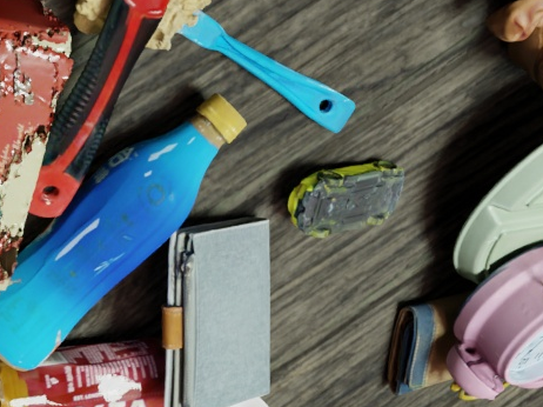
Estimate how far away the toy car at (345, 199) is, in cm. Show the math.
Opposite edges: (287, 209), (404, 180)
Real span ≈ 8.8 cm
Apparent span = √((404 − 287)² + (209 − 180)²) = 121 px
Focal length ≈ 1080 px
Depth = focal length × real span / apparent span = 1080 × 8.8 / 121 = 78.5 cm
